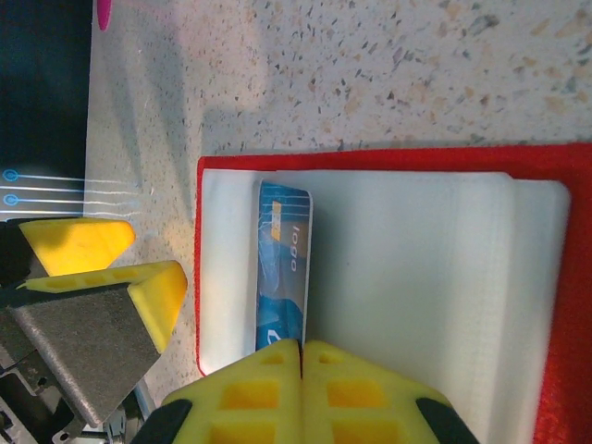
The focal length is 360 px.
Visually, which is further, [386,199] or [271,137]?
[271,137]

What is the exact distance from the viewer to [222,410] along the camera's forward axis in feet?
0.201

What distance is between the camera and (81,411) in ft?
0.445

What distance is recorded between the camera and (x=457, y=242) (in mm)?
71

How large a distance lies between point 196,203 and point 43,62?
49.7cm

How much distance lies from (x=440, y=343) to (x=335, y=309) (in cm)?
3.1

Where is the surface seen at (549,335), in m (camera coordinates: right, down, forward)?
(0.044, 0.019, 0.062)

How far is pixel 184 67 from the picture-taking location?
204mm

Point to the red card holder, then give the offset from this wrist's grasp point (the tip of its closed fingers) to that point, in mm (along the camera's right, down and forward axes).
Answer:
(370,155), offset (17, -52, -1)

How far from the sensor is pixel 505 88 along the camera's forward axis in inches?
2.72

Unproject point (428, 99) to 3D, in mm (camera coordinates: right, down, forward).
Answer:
(30, -29, 82)

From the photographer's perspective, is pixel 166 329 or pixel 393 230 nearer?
pixel 393 230

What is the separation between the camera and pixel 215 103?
0.172 metres

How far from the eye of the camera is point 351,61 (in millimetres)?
101

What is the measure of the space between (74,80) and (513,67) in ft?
2.034

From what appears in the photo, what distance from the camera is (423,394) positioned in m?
0.064

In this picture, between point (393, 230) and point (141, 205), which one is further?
point (141, 205)

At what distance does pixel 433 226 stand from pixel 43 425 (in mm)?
158
